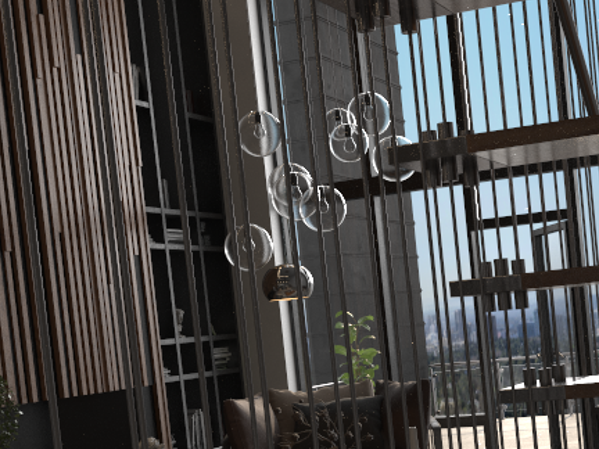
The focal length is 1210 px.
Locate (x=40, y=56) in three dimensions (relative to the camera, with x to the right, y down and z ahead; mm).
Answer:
(-1669, -1075, 8474)

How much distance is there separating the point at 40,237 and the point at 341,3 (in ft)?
21.5

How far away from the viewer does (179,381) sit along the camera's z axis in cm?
967

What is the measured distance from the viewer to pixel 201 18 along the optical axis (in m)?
10.8

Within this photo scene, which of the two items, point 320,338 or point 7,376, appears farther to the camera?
point 320,338

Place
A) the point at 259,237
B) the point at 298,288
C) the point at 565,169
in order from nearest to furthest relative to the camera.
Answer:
the point at 298,288 → the point at 565,169 → the point at 259,237

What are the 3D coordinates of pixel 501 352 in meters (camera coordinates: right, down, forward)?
(4.63, 2.93, 27.62)

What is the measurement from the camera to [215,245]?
35.0 ft

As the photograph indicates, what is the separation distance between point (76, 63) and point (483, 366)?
12.6ft

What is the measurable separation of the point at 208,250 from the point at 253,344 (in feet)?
2.94

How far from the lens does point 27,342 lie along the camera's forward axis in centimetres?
786

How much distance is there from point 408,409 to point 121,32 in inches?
139

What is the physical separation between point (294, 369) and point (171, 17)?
10.0 feet

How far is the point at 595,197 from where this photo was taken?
375 inches

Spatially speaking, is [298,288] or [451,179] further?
[451,179]

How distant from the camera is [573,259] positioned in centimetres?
295

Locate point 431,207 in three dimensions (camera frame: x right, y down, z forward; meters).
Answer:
(1.10, -0.14, 10.13)

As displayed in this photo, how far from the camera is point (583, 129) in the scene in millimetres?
1879

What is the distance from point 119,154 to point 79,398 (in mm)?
1771

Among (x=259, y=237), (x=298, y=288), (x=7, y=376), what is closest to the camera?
(x=298, y=288)

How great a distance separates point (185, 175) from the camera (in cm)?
1030

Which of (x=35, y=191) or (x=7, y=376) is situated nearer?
(x=7, y=376)

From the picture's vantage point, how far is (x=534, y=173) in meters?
9.69
